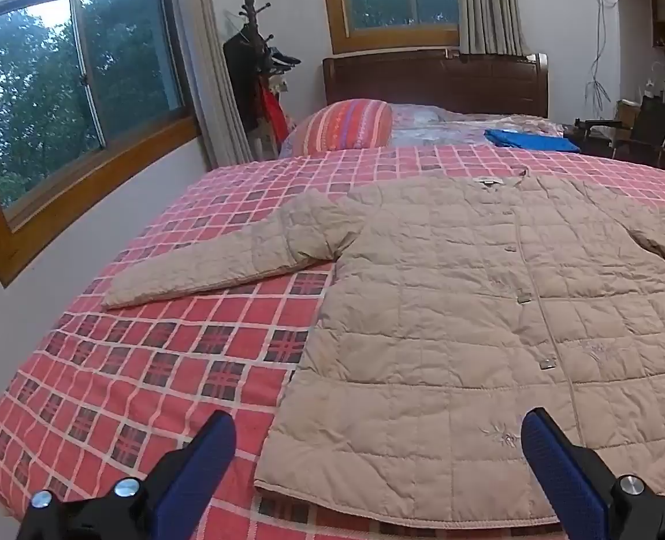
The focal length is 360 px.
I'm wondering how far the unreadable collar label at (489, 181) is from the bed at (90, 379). 0.69 m
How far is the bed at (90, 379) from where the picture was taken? 0.36 m
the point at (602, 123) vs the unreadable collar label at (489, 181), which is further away the point at (602, 123)
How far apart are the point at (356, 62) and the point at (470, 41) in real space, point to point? 0.91 m
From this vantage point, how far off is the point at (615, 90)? 2.03 m
